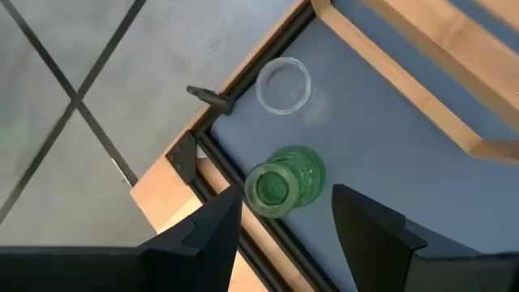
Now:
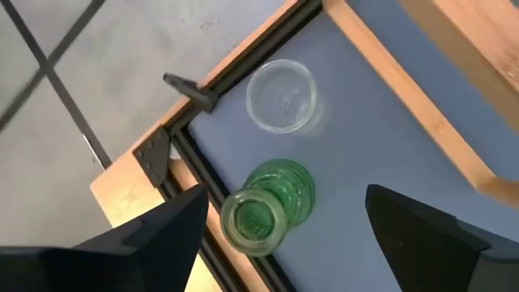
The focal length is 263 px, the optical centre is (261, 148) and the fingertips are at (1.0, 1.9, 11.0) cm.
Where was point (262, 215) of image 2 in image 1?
[278, 184]
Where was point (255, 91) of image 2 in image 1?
[263, 84]
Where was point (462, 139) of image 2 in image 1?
[449, 110]
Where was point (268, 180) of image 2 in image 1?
[283, 160]
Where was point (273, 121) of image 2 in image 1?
[280, 104]
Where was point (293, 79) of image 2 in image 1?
[293, 72]
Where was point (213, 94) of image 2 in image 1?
[230, 98]
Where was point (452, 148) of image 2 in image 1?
[440, 119]
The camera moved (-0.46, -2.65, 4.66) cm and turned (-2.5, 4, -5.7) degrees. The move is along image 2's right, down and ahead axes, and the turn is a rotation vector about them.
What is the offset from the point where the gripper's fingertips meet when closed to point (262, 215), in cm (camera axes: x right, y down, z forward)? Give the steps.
Same point in image 1: (278, 184)
Lens distortion: small
Without the rotation = (278, 184) rotated by (2.5, -4, 5.7) degrees = (257, 173)
Shift in y = 173 − 215 = -42 px
Pixels from centre = 173 − 148 = 25 px
Depth = (focal length × move down − pixels from centre × move ahead) ÷ shift = (263 × (-2.65) − 25 × 4.66) ÷ (-42) = (-696.95 − 116.5) ÷ (-42) = -813.45 ÷ (-42) = 19.4 cm
Right of the camera = (x − centre x) × depth ÷ focal length = (262 − 261) × 19.4 ÷ 263 = 0.1 cm
Down from the camera = (y − centre y) × depth ÷ focal length = (215 − 148) × 19.4 ÷ 263 = 4.9 cm
Offset = (right, down, depth) − fingertips = (0.1, 4.9, 19.4) − (1.0, 1.9, 11.0) = (-0.9, 3.0, 8.4) cm
Is that point where the fingertips would close? no
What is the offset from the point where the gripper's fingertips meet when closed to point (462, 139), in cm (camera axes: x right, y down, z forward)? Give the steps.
Same point in image 1: (449, 110)
Lens distortion: small
Without the rotation = (449, 110) rotated by (2.5, -4, 5.7) degrees = (427, 118)
Shift in x = 427 − 462 = -35 px
Pixels from centre = 427 − 261 = 166 px
Depth = (focal length × move right − pixels from centre × move ahead) ÷ shift = (263 × (-0.46) − 166 × 4.66) ÷ (-35) = (-120.98 − 773.56) ÷ (-35) = -894.54 ÷ (-35) = 25.6 cm
Right of the camera ≈ 19.8 cm
Down from the camera ≈ -1.0 cm
Offset = (right, down, depth) − fingertips = (19.8, -1.0, 25.6) − (1.0, 1.9, 11.0) = (18.8, -2.9, 14.6) cm
Is that point where the fingertips would close? no
